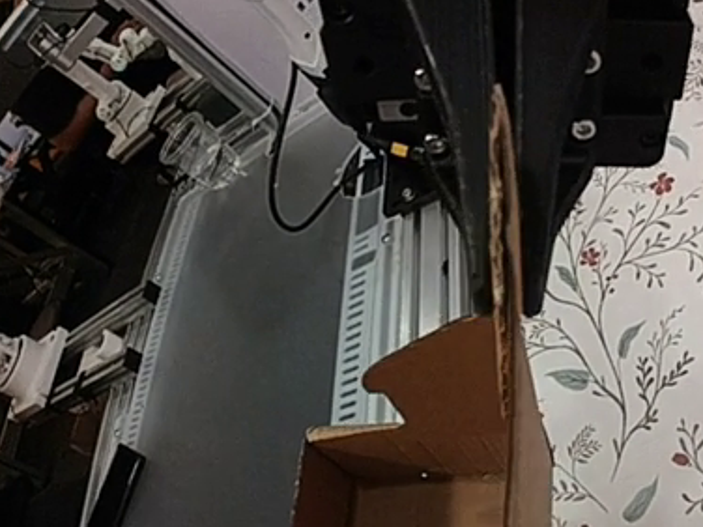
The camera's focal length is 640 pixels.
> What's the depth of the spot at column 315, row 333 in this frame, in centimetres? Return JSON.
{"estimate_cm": 60}
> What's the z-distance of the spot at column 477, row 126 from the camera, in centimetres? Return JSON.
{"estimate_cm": 12}
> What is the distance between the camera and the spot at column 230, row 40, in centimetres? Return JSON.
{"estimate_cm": 82}
